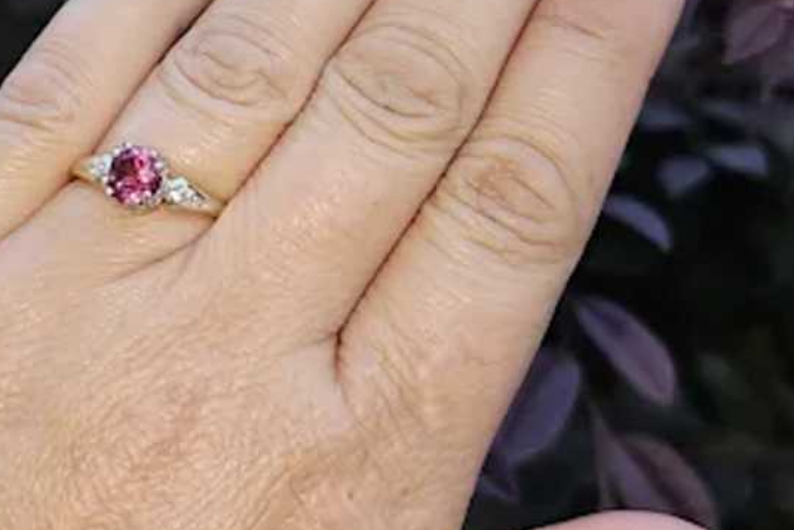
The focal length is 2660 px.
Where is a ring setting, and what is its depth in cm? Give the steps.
Pixel: (144, 181)
Edge pixels: (79, 162), (223, 207)
Size in the image = √((223 - 79)² + (207 - 162)²) = 151 px
True size ≈ 2.0 cm
Depth = focal length · true size / size in the image = 2660 · 2.0 / 151 = 35.2 cm
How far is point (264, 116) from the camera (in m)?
0.36
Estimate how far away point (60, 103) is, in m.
0.36
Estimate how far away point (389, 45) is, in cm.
35.7
